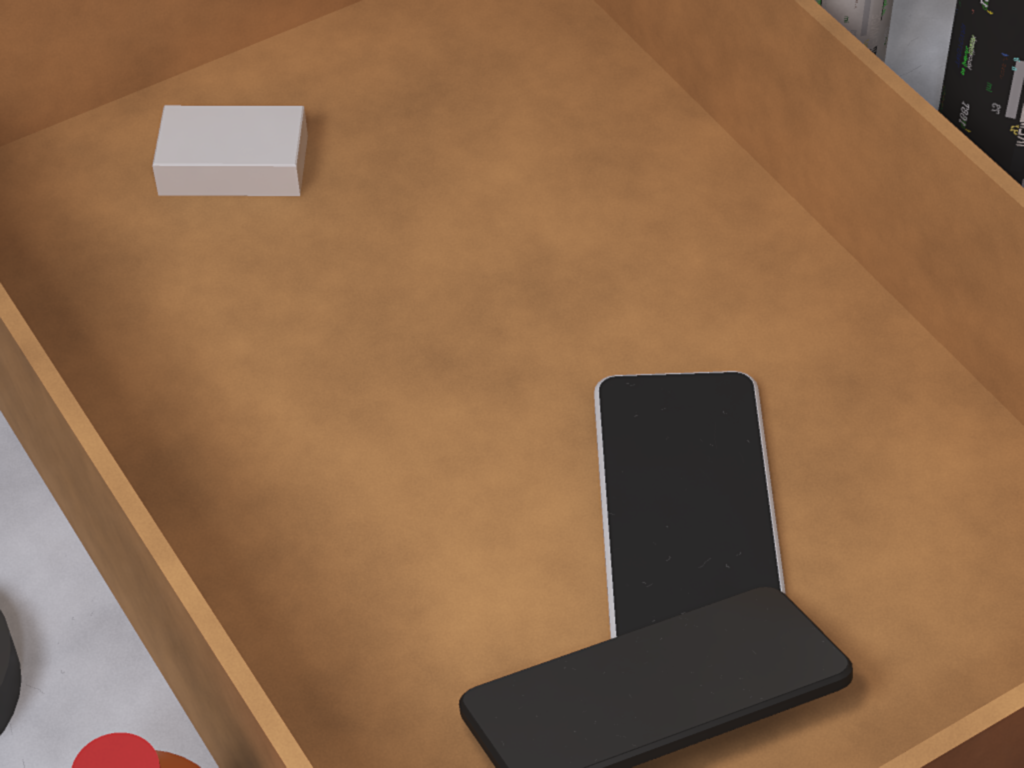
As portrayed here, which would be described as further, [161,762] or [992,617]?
[992,617]

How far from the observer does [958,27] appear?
106.4 centimetres

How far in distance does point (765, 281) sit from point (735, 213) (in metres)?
0.05

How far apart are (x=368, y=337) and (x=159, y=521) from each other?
0.460ft

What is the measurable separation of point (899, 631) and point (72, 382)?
15.71 inches

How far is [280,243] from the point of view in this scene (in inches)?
43.06

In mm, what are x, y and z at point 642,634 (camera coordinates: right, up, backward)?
(54, -104, -913)

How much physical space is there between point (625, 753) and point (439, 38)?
1.584ft

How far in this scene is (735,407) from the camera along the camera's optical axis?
1.01m

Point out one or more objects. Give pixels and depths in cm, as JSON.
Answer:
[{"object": "box", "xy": [231, 151], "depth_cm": 110.5}]

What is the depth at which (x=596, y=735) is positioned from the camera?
33.85 inches

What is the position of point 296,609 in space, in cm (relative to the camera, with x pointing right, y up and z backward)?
(-9.3, -9.7, -95.0)

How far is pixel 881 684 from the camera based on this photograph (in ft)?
3.02

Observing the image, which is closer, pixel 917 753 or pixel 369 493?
pixel 917 753

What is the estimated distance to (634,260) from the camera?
1081 mm

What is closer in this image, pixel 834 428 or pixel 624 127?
pixel 834 428

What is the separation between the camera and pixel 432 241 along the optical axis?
1.09 metres

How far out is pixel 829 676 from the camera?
0.88 meters
